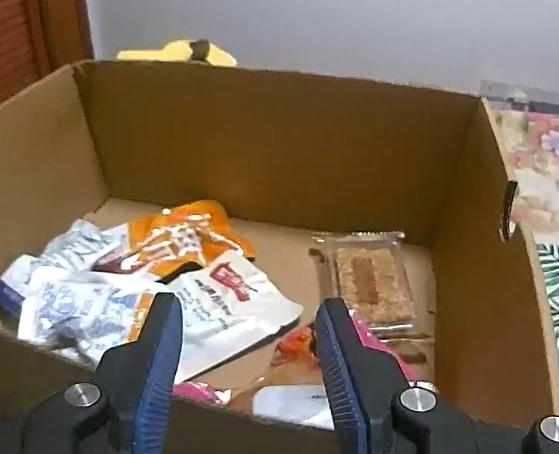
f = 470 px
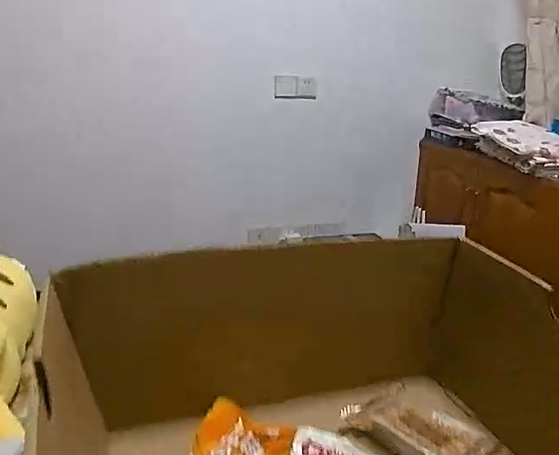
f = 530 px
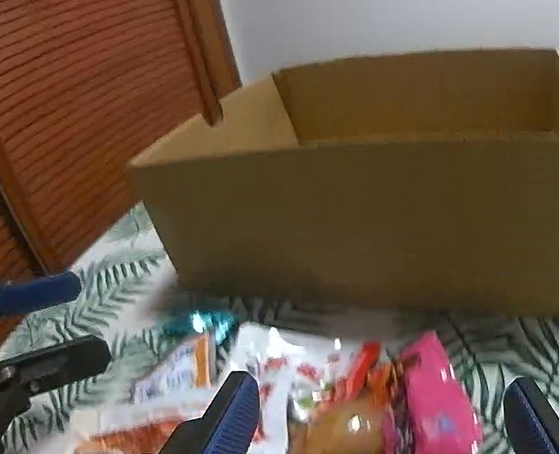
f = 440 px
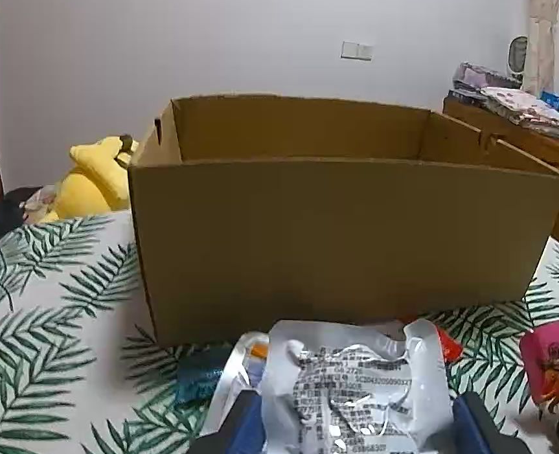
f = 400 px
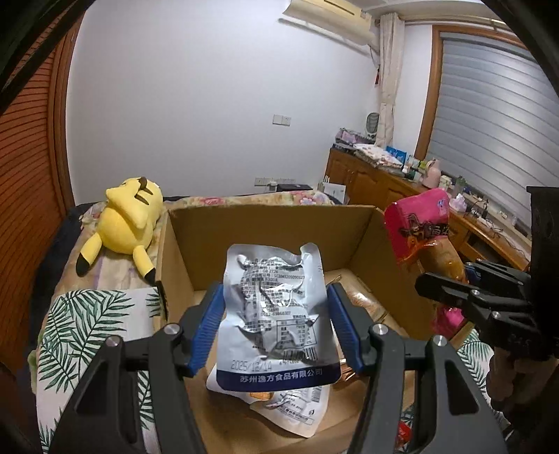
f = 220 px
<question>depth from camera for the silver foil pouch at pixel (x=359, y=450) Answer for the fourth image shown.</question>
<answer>Roughly 9.3 cm from the viewpoint.</answer>
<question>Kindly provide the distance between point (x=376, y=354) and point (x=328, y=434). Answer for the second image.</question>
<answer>About 8.4 cm.</answer>
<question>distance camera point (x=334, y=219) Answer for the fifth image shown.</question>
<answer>That's 30.1 cm.</answer>
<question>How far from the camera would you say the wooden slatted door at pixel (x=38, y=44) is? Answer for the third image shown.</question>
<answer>It's about 78.4 cm away.</answer>
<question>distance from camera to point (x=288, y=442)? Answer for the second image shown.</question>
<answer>32.5 cm.</answer>
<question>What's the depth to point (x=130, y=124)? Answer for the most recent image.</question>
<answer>About 125.2 cm from the camera.</answer>
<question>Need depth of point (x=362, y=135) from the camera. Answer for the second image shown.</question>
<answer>219.5 cm.</answer>
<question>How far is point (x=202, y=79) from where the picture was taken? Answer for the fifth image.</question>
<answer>129.8 cm or so.</answer>
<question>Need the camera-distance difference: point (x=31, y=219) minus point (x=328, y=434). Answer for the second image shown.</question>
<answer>146.1 cm more distance.</answer>
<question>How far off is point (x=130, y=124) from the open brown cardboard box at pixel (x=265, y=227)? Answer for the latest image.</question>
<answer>The distance is about 174.2 cm.</answer>
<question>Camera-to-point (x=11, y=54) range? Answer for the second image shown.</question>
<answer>Roughly 162.1 cm from the viewpoint.</answer>
